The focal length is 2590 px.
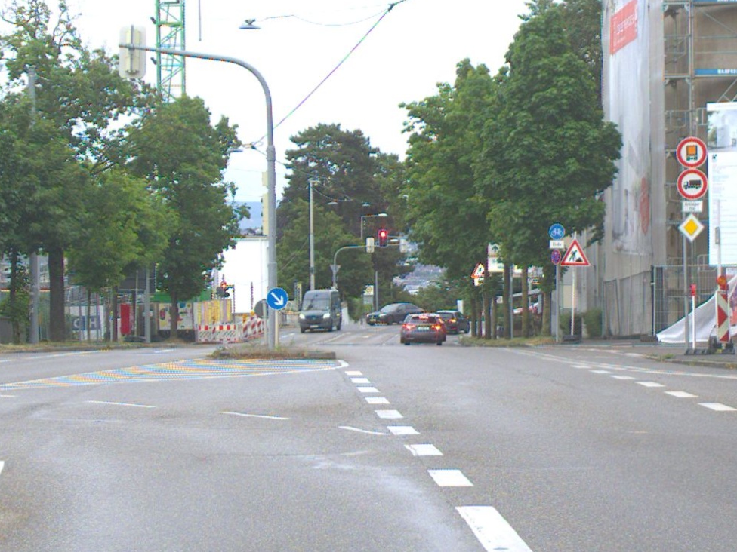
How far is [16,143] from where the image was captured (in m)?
73.0

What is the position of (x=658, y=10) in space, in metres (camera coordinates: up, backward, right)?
(7.93, -77.84, 8.68)

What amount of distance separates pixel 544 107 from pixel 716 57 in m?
5.60

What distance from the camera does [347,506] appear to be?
16741 millimetres

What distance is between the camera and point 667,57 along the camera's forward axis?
244ft

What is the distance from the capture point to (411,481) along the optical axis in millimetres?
18707

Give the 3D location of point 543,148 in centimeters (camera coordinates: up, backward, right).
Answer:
(351, -7153, 481)

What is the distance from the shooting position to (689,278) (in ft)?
258

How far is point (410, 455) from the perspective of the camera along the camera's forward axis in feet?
70.0

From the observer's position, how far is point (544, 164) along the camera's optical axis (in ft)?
238

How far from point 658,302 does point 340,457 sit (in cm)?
5751

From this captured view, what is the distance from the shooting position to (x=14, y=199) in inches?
2887

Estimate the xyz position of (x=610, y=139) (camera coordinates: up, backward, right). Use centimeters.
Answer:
(374, -7169, 668)

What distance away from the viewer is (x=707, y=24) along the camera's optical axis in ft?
247
